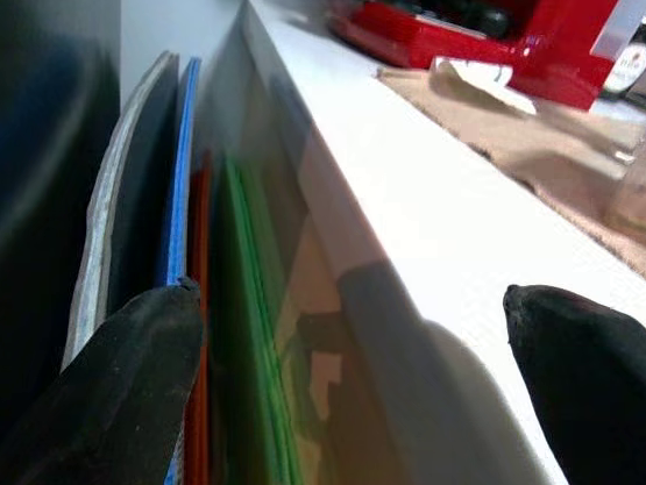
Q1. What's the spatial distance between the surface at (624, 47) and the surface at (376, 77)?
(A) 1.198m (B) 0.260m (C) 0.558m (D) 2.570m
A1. B

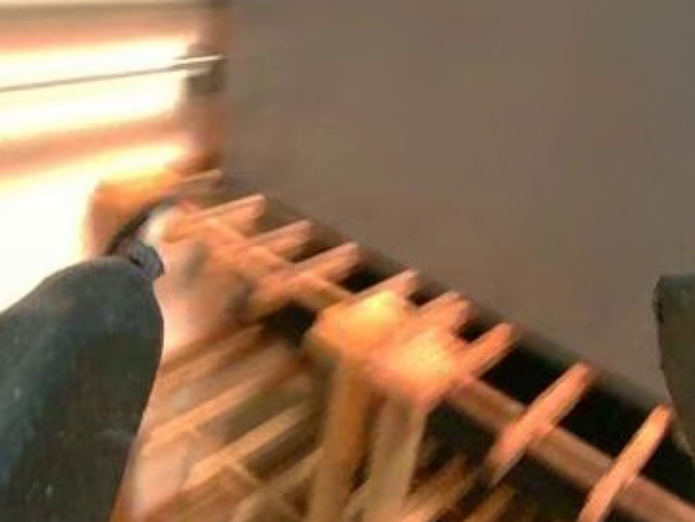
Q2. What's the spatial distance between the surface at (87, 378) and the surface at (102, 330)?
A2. 0.006m

